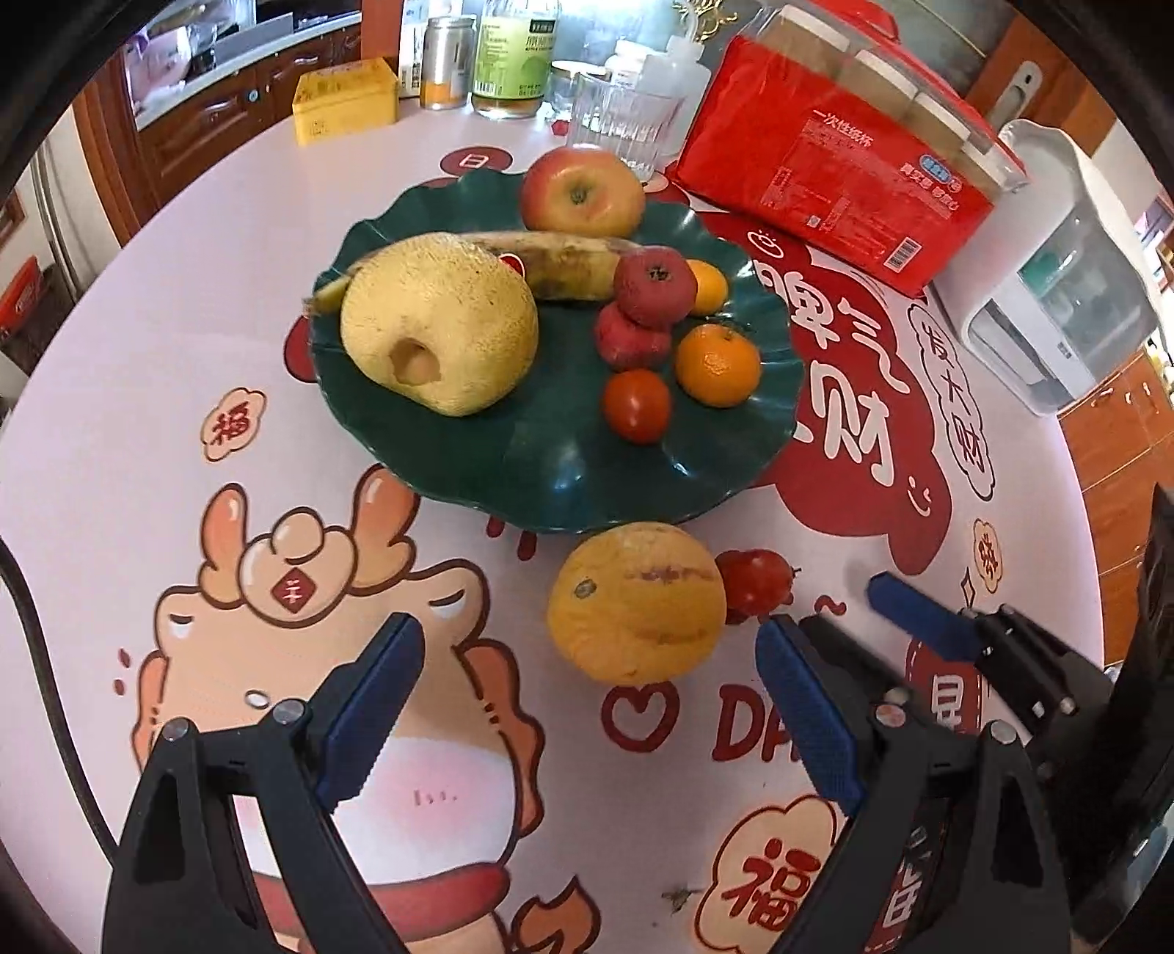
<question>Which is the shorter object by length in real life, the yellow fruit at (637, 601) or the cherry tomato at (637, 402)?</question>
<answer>cherry tomato</answer>
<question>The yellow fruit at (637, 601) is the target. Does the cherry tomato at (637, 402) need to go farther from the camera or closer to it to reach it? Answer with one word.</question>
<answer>closer</answer>
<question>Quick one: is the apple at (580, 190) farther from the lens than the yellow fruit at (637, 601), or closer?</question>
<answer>farther</answer>
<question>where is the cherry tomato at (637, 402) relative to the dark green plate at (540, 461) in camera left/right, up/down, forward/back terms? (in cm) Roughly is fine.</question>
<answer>4 to the right, 2 up and 0 back</answer>
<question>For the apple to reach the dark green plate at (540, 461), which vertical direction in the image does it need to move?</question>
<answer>down</answer>
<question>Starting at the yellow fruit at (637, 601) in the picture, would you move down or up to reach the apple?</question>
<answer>up</answer>
